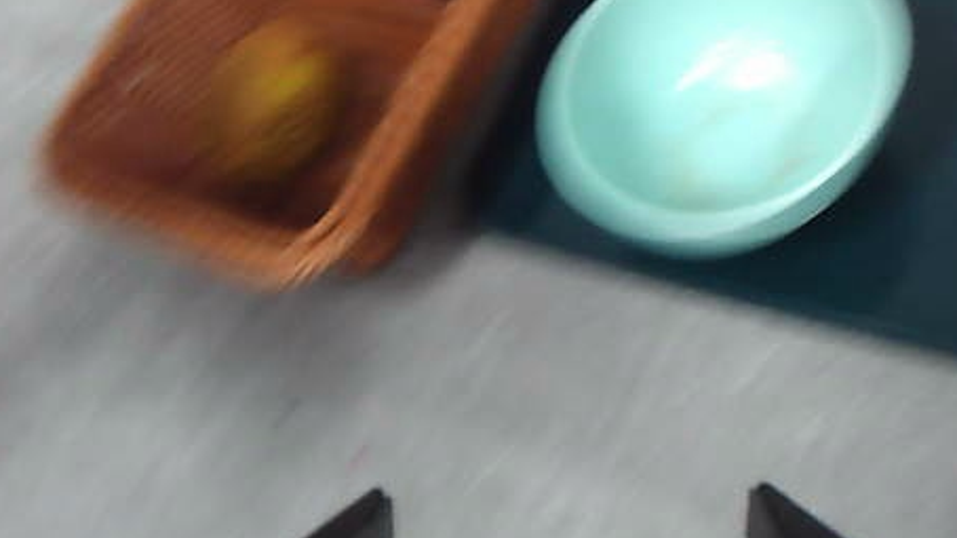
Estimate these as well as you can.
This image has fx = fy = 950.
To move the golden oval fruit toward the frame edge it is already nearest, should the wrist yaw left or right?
Right.
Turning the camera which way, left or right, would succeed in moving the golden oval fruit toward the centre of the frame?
Left.
